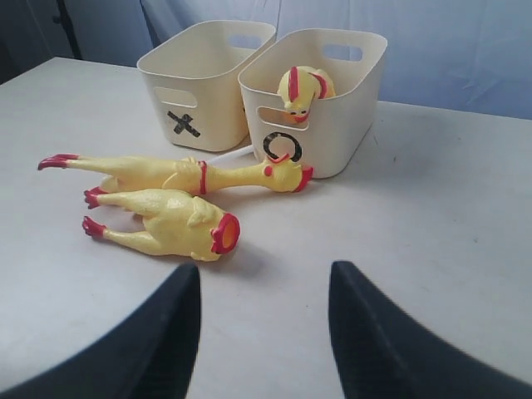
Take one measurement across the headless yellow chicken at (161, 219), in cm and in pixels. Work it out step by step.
True size ≈ 8.5 cm
Edges: (157, 254), (165, 189)
Size in pixels = √((165 − 157)² + (254 − 189)²) = 65 px
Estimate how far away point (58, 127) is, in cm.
83.7
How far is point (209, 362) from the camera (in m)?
0.423
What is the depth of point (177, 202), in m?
0.495
